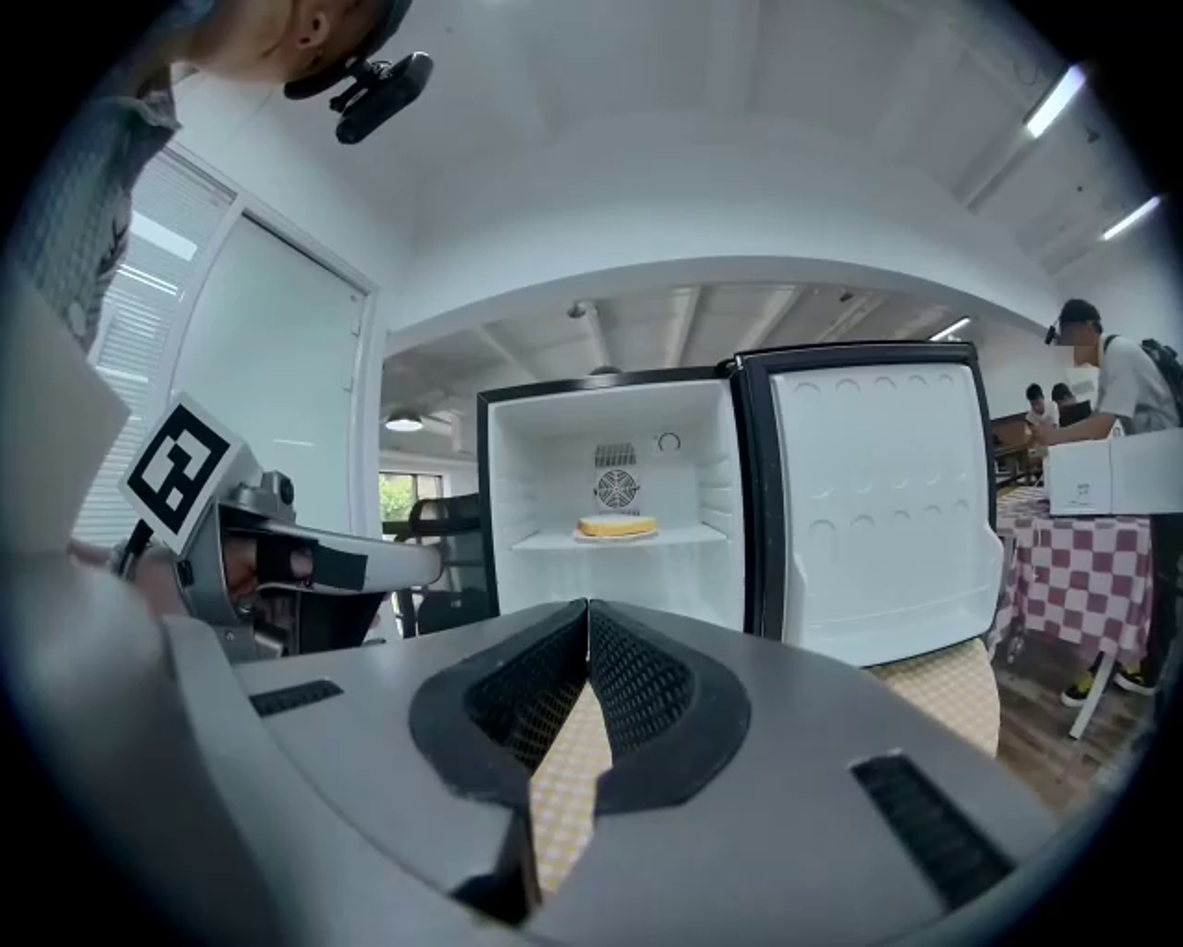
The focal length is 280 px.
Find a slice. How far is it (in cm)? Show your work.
Location: (616, 526)
Edges: (577, 526), (657, 526)
Size in pixels = 657 - 577 = 80 px
Actual size ≈ 13.5 cm
Depth = focal length × actual size / size in pixels = 280 × 13.5 / 80 = 47.2 cm
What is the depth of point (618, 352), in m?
3.963
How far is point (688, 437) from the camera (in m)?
0.581
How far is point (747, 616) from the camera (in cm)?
35.1
